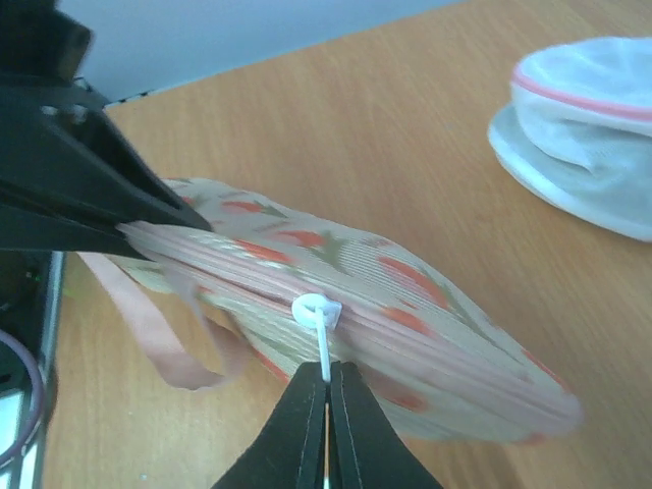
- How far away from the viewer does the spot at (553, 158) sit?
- approx. 28cm
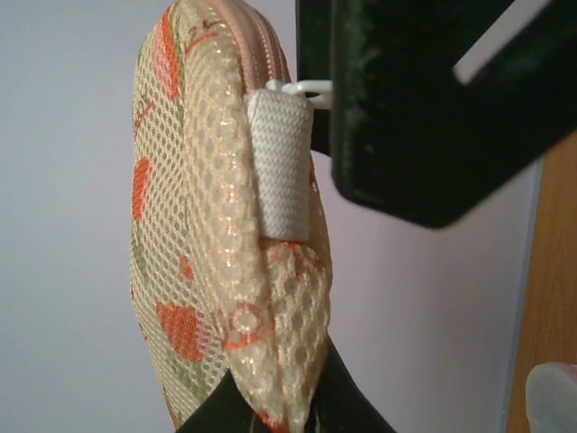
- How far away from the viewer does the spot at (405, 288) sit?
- approx. 60cm
